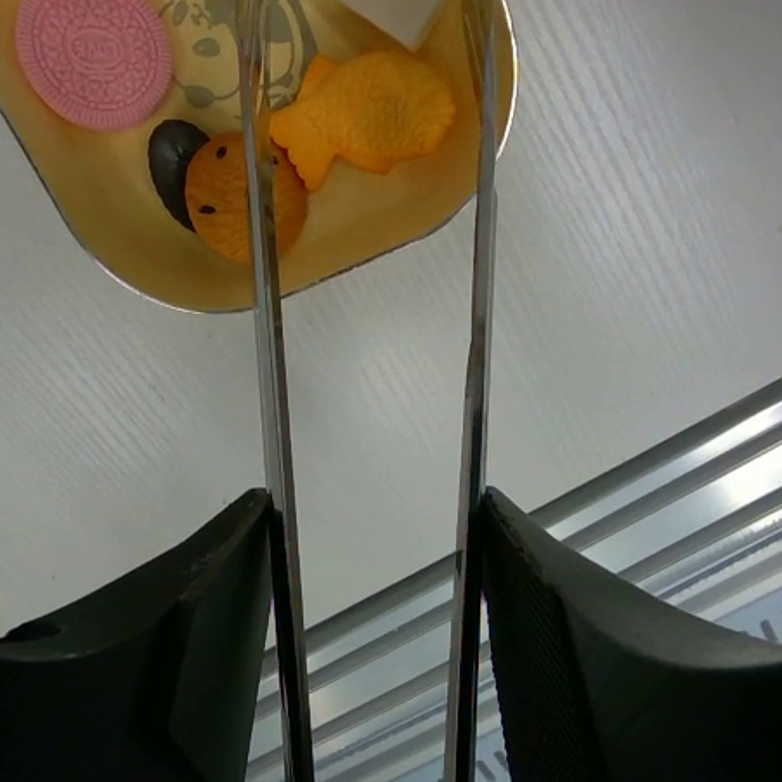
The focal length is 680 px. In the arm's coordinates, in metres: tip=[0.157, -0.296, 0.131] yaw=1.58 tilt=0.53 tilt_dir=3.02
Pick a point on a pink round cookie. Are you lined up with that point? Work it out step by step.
Pink round cookie: pixel (94, 56)
Spot straight below the gripper: (353, 363)
Offset right in the image: about -0.077 m
Offset up in the image: about 0.104 m
Image right, in the arm's axes = (cos(yaw), sin(yaw)) = (cos(1.58), sin(1.58)) = (-0.009, 1.000)
Image up, in the arm's axes = (-sin(yaw), cos(yaw)) = (-1.000, -0.009)
Move = offset right * image right + offset up * image up = -0.077 * (-0.009, 1.000) + 0.104 * (-1.000, -0.009) = (-0.103, -0.078) m
Goal = tip + move = (0.157, -0.296) + (-0.103, -0.078) = (0.054, -0.374) m
Length of the move = sqrt((-0.103)^2 + (-0.078)^2) = 0.129 m
Lined up (within 0.02 m)? 0.129 >= 0.02, so no
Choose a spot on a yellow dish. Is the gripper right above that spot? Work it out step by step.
Yellow dish: pixel (364, 215)
Spot straight below the gripper: (353, 363)
Offset right in the image: about 0.005 m
Offset up in the image: about 0.055 m
Image right, in the arm's axes = (cos(yaw), sin(yaw)) = (cos(1.58), sin(1.58)) = (-0.009, 1.000)
Image up, in the arm's axes = (-sin(yaw), cos(yaw)) = (-1.000, -0.009)
Move = offset right * image right + offset up * image up = 0.005 * (-0.009, 1.000) + 0.055 * (-1.000, -0.009) = (-0.055, 0.005) m
Goal = tip + move = (0.157, -0.296) + (-0.055, 0.005) = (0.102, -0.291) m
Length of the move = sqrt((-0.055)^2 + 0.005^2) = 0.055 m
Lined up (within 0.02 m)? 0.055 >= 0.02, so no
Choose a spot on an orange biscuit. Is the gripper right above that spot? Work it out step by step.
Orange biscuit: pixel (377, 111)
Spot straight below the gripper: (353, 363)
Offset right in the image: about 0.009 m
Offset up in the image: about 0.087 m
Image right, in the arm's axes = (cos(yaw), sin(yaw)) = (cos(1.58), sin(1.58)) = (-0.009, 1.000)
Image up, in the arm's axes = (-sin(yaw), cos(yaw)) = (-1.000, -0.009)
Move = offset right * image right + offset up * image up = 0.009 * (-0.009, 1.000) + 0.087 * (-1.000, -0.009) = (-0.087, 0.008) m
Goal = tip + move = (0.157, -0.296) + (-0.087, 0.008) = (0.070, -0.288) m
Length of the move = sqrt((-0.087)^2 + 0.008^2) = 0.087 m
Lined up (within 0.02 m)? 0.087 >= 0.02, so no
